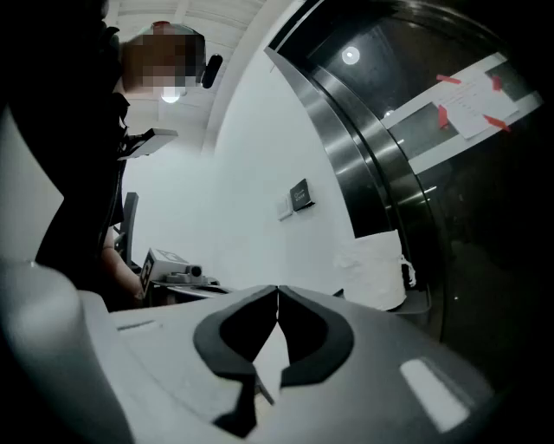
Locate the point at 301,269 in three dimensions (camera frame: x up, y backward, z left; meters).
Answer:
(-0.163, -0.427, -0.080)

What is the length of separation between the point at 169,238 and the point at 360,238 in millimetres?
2973

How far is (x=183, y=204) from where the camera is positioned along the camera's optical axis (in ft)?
7.801

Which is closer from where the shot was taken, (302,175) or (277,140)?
(302,175)

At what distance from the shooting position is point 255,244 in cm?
70.6

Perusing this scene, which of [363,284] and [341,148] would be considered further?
[341,148]

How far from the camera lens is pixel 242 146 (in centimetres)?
102.1

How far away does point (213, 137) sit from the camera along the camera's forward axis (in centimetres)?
296.7

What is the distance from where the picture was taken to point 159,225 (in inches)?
80.19

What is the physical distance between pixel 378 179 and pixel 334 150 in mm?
127

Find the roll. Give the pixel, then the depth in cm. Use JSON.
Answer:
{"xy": [376, 269], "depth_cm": 14.4}

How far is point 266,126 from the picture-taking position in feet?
2.312

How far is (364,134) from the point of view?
0.327 m

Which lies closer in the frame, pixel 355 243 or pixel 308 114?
pixel 355 243

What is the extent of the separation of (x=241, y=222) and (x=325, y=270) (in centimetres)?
68.5

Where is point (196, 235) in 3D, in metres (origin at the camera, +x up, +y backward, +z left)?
(-0.284, -2.408, 1.652)

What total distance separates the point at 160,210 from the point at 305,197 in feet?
9.702

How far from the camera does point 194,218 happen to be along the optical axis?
2.450 metres
